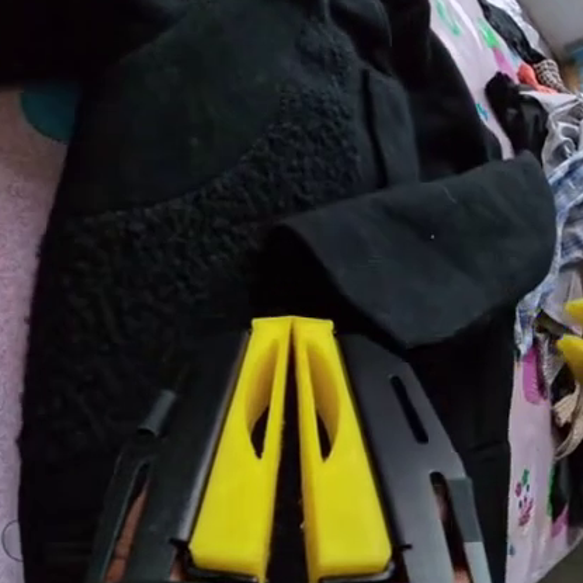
Prompt: Which is at less depth: the point at x=489, y=236 or the point at x=167, y=27?
Response: point at x=167, y=27

Prompt: depth from camera for the point at x=52, y=163
Answer in mm.
Response: 188

Prompt: Given the point at x=35, y=90 and the point at x=460, y=193, return the one farther from the camera.
Response: point at x=460, y=193

Prompt: The point at x=495, y=195 is how far from the camera in mm?
Response: 301

